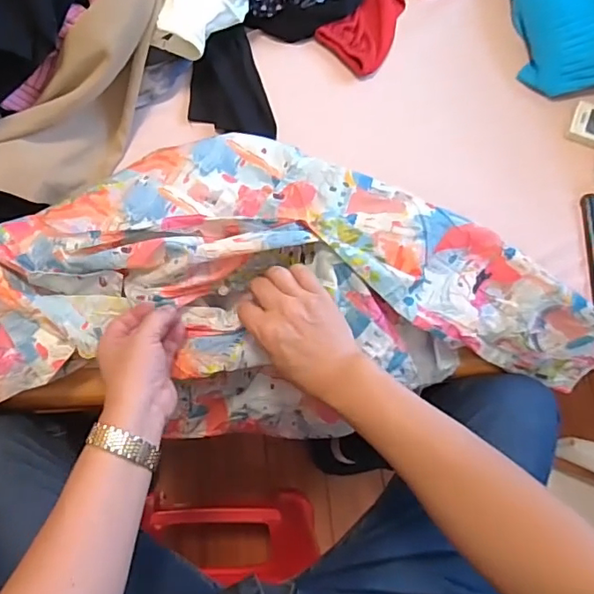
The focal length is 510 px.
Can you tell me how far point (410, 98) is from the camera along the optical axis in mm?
762

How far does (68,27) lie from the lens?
529mm

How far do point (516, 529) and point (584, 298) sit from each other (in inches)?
14.48

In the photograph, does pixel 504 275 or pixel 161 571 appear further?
pixel 504 275

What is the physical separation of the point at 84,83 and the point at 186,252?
254mm

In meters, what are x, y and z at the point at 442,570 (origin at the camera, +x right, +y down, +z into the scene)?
(0.141, 0.279, 0.585)

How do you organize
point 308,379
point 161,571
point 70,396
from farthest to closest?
point 70,396, point 161,571, point 308,379

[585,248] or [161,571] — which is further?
[585,248]

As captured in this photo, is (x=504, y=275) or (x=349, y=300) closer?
(x=349, y=300)

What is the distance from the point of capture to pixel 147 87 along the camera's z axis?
655mm

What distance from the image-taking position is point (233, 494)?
107.8 cm

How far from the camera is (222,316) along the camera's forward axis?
1.946 feet

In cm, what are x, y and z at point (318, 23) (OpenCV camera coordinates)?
(2.6, -38.9, 72.1)

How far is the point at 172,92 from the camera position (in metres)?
0.678

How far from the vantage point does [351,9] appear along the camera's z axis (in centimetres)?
73.0

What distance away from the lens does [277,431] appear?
67.6 centimetres

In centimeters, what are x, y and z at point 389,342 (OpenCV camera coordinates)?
(9.4, 4.8, 59.5)

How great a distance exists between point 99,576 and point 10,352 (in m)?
0.277

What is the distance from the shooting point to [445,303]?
2.056ft

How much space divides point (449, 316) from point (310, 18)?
44.9 centimetres

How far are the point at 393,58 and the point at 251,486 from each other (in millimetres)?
834

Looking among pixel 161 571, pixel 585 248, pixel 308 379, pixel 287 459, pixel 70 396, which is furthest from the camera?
pixel 287 459

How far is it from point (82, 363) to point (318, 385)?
286 millimetres
